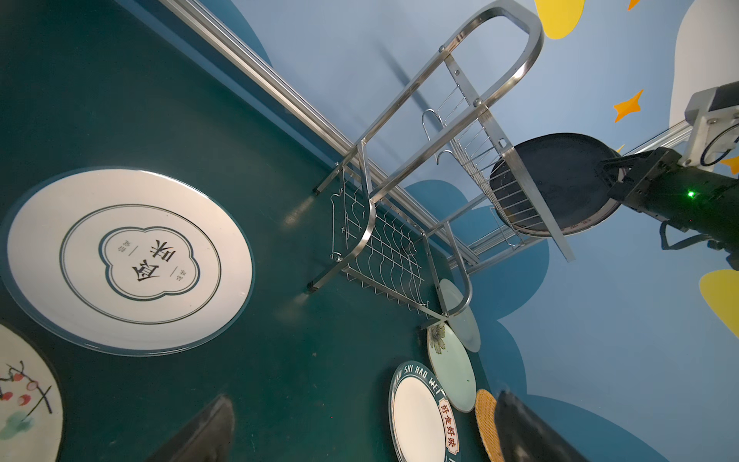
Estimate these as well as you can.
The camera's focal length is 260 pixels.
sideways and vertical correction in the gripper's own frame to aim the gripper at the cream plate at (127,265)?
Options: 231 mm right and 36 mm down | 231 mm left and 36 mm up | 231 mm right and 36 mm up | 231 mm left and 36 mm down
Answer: 231 mm left and 36 mm down
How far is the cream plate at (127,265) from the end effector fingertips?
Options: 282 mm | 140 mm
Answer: 282 mm
